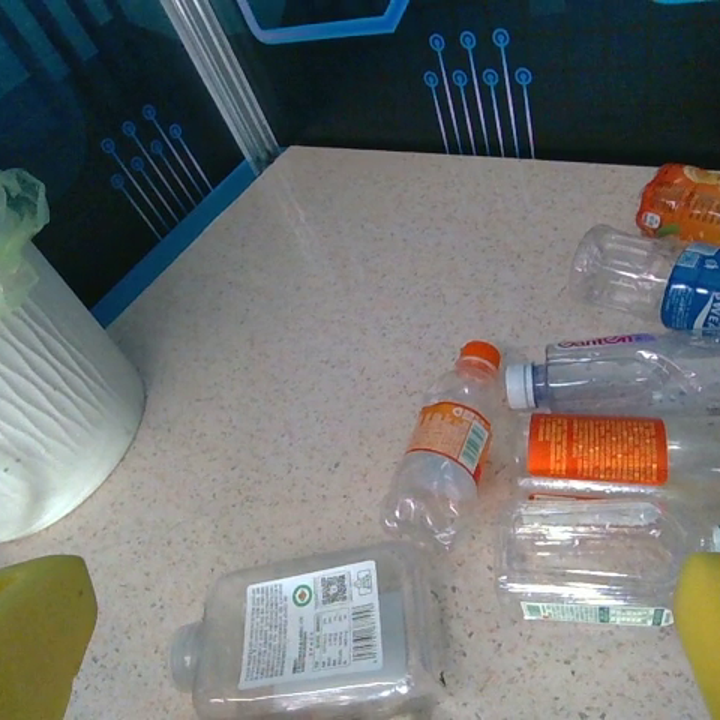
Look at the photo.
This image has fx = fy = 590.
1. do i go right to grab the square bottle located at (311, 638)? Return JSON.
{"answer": false}
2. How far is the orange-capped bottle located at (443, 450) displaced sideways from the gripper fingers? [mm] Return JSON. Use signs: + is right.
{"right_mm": 42}
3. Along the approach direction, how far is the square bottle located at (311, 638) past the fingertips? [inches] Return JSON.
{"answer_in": 6}
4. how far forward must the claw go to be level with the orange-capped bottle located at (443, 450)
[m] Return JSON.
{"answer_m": 0.24}
